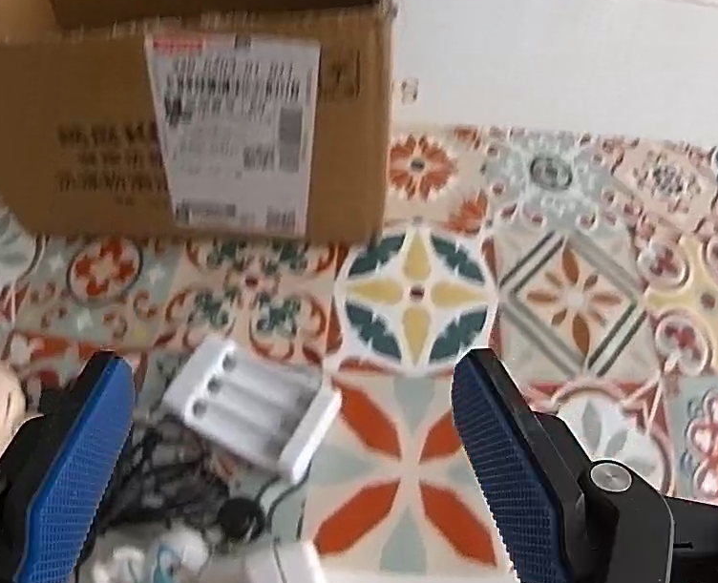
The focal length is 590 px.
Give me the range from the camera to the open cardboard box near [189, 86]. 238 mm
Tell me how far into the scene the point at [457, 203] sits, measured from the camera. 361 mm
How far away from the viewer does the white battery charger near [256, 406] sit? 277 mm
